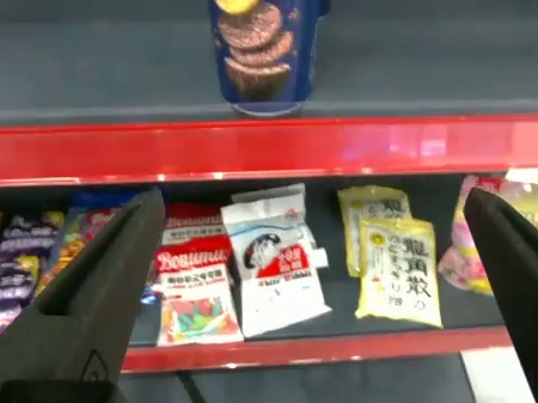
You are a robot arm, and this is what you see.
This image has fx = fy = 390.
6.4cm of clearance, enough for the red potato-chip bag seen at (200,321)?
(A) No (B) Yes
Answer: (A) No
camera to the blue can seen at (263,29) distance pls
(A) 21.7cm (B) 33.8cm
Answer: (A) 21.7cm
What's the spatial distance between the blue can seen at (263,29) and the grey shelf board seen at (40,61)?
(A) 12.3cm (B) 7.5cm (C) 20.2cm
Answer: (C) 20.2cm
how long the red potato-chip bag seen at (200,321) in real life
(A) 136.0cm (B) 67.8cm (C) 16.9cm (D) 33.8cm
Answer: (C) 16.9cm
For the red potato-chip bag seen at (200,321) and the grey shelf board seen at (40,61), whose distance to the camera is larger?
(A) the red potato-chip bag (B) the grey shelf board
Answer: (A) the red potato-chip bag
